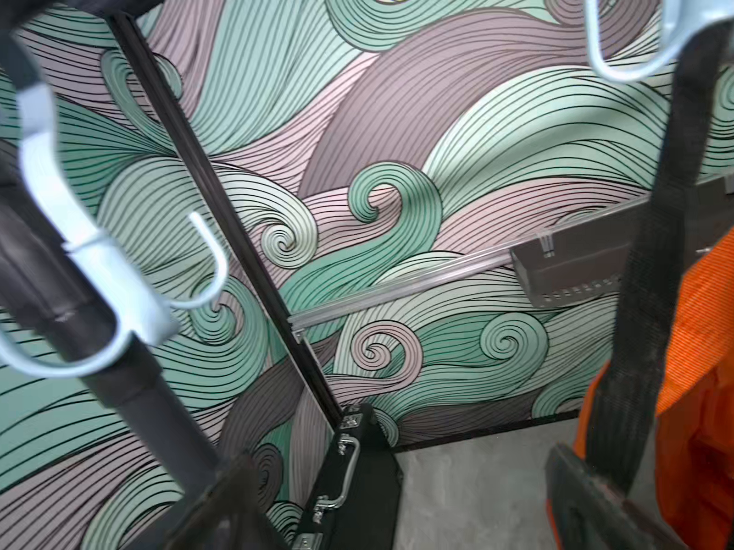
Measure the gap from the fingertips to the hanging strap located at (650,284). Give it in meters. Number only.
0.113
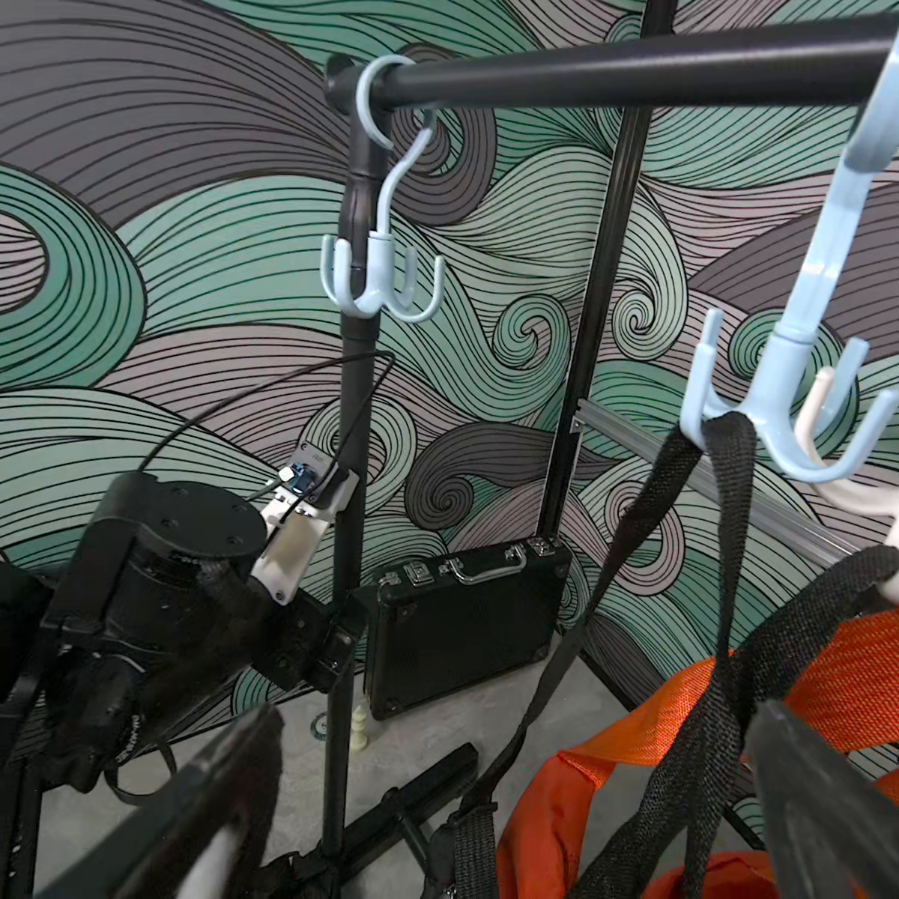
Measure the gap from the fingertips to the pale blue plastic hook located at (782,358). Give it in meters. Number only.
0.145
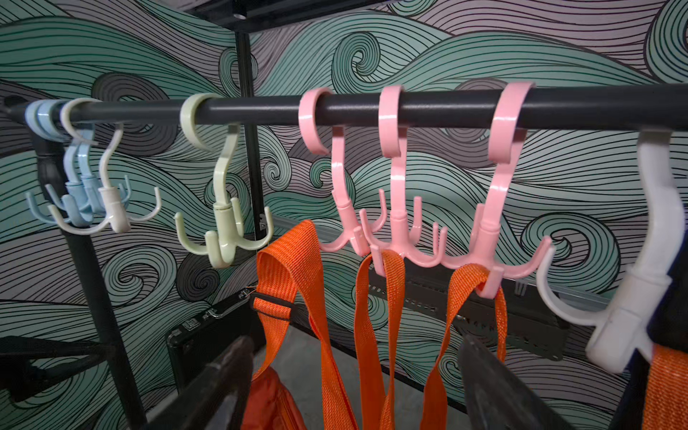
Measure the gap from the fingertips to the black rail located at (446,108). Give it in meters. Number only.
0.119
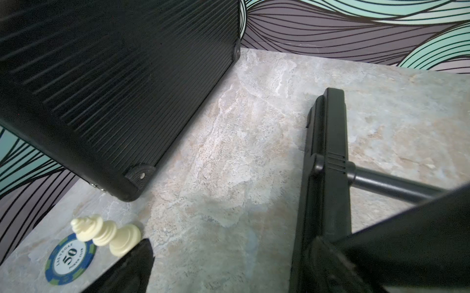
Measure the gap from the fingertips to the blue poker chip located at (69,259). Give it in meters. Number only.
0.172
